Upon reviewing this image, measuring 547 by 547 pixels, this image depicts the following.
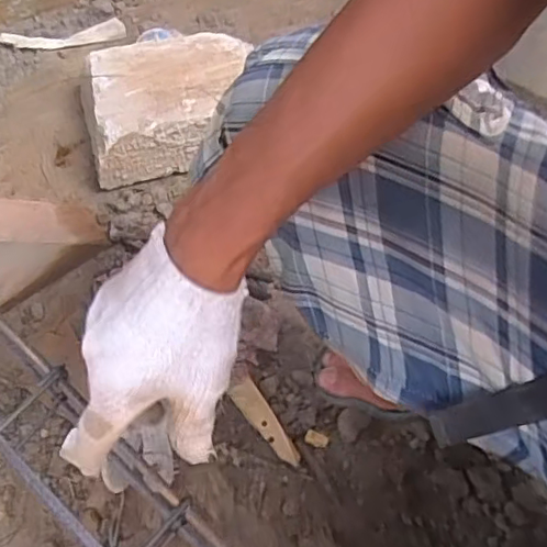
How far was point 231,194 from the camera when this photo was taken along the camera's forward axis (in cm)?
34.2

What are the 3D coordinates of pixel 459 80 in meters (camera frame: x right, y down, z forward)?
(0.099, -0.108, 0.375)

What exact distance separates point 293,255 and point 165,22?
0.81 metres

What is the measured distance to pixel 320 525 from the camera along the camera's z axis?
0.67m

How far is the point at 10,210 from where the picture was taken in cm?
68.5

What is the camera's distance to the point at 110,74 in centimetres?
85.6

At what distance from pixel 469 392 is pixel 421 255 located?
9.5cm

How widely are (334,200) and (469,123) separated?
0.10 metres

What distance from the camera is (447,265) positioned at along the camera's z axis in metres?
0.42

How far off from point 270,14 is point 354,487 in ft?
2.81

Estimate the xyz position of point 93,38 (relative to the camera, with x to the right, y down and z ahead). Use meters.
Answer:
(-0.311, -0.402, 1.035)

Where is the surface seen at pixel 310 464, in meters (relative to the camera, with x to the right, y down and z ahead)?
(0.031, 0.201, 0.700)

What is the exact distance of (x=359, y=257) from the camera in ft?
1.41

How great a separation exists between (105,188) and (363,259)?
1.722ft

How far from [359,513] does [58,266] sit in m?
0.43

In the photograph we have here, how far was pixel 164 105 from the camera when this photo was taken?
829mm

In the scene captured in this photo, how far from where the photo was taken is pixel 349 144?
359mm

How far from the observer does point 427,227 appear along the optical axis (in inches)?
16.72
